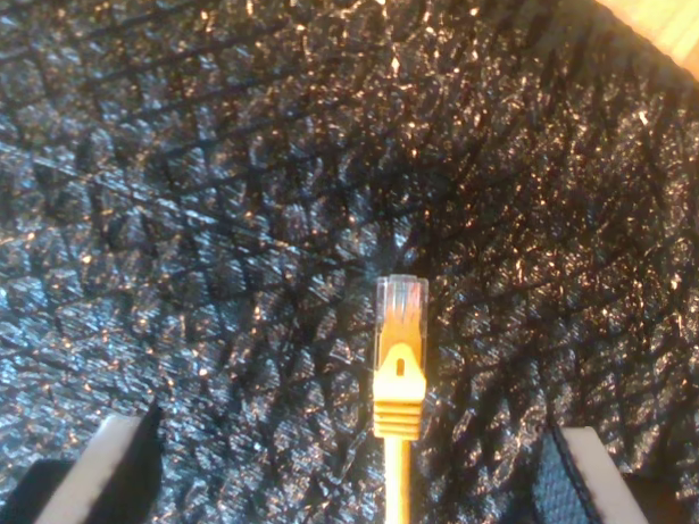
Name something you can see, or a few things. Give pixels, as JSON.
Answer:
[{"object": "cable", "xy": [398, 445]}]

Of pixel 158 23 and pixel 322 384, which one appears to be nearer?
pixel 158 23

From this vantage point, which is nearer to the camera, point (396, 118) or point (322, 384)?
point (396, 118)

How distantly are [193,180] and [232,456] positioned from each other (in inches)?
2.75

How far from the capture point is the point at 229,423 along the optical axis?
170 mm

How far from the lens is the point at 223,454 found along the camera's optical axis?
0.566 feet

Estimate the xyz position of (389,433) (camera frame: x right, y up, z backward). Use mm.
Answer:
(9, -39, -156)

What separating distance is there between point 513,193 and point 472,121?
19 millimetres

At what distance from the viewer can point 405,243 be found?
15.5 cm

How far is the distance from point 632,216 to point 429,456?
0.075 meters

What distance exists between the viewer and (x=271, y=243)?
15.5 cm

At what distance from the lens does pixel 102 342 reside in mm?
161

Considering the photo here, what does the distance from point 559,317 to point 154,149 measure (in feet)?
0.324

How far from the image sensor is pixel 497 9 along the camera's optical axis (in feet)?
0.463

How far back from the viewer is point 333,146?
0.486 feet

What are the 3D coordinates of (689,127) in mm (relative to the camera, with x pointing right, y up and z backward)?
(74, 29, -152)

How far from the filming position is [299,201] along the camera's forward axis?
0.152 m
